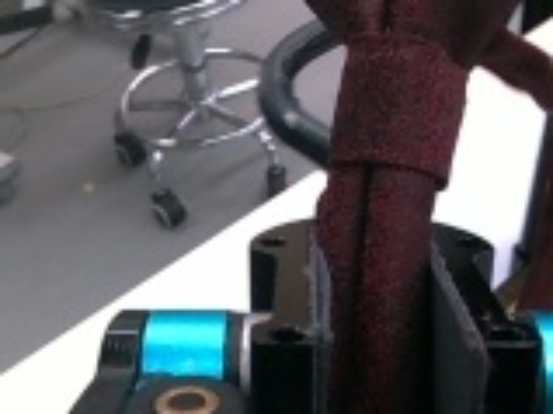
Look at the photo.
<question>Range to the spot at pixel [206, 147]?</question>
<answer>I'd estimate 60.8 inches.</answer>
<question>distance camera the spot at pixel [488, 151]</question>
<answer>Around 17.0 inches.</answer>
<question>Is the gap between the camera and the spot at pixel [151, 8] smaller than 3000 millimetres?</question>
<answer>yes</answer>
